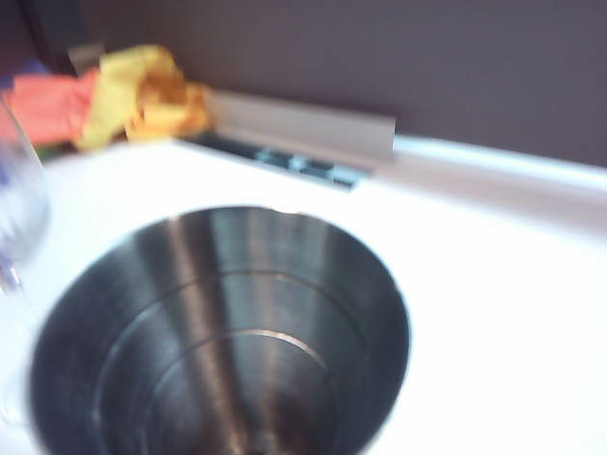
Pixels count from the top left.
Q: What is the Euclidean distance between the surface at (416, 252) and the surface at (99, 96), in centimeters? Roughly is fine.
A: Straight line: 55 centimeters.
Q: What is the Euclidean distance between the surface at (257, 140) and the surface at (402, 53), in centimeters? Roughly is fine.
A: Straight line: 26 centimeters.
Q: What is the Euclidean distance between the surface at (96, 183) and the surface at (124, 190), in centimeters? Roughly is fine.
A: Straight line: 5 centimeters.
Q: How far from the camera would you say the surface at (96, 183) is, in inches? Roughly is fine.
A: The depth is 23 inches.
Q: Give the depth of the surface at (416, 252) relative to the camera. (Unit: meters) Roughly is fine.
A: Roughly 0.39 meters.
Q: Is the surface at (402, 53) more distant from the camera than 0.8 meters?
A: no
